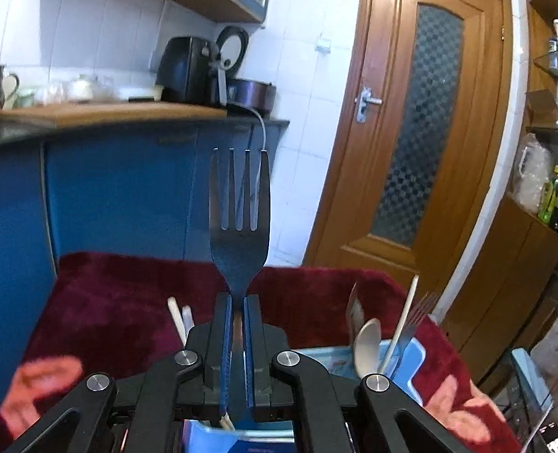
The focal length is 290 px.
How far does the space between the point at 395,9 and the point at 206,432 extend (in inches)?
64.06

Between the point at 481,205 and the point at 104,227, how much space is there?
5.316 ft

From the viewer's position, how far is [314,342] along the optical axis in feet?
1.121

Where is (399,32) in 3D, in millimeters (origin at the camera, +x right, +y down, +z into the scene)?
(629, -940, 1075)

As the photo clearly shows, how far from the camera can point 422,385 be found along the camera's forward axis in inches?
11.76

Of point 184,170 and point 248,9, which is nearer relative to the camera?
point 184,170

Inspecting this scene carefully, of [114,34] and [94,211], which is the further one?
[114,34]

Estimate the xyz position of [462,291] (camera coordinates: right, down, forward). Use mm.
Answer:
(993, 336, 1264)

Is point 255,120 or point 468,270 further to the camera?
point 468,270

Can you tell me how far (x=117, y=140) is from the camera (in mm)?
481

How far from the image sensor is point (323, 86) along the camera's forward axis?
1.314 metres

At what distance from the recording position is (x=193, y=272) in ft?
1.353

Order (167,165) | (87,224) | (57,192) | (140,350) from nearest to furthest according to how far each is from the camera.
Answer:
(140,350)
(57,192)
(87,224)
(167,165)

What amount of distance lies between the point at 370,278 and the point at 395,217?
101.6 cm

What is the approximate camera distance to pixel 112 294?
316mm

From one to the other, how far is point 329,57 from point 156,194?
44.49 inches

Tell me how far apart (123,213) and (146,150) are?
15.2 centimetres

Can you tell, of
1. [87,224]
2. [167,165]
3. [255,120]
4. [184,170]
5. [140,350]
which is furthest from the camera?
[255,120]

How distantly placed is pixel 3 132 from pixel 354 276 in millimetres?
649

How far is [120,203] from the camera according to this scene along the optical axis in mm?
551

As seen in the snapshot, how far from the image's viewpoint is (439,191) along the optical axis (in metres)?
1.297

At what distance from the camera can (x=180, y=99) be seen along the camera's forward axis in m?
0.919

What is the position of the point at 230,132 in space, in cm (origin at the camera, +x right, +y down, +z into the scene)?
(-16.1, -32.7, 94.2)
